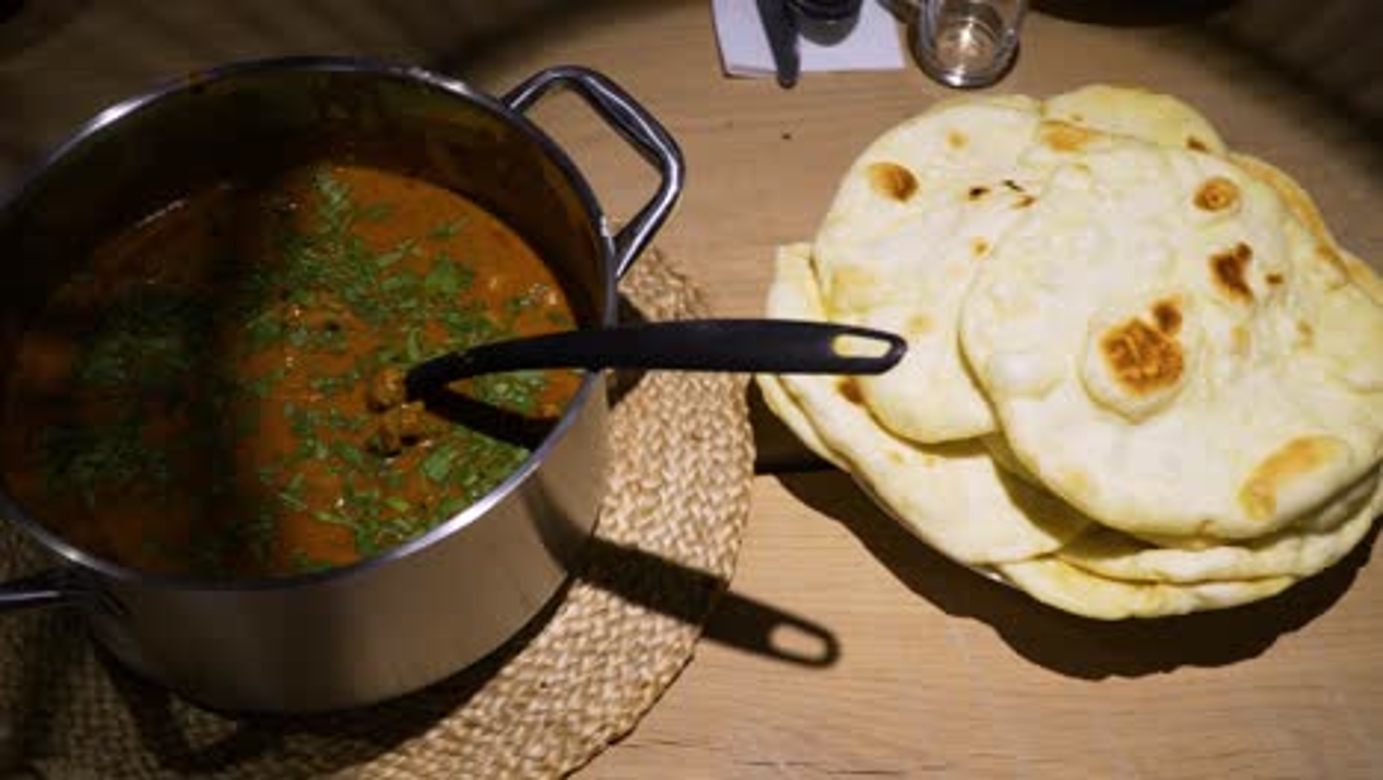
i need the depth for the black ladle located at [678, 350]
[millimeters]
approx. 710 mm

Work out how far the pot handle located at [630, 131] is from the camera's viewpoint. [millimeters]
approx. 812 mm

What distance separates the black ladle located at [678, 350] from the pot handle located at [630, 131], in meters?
approx. 0.142 m

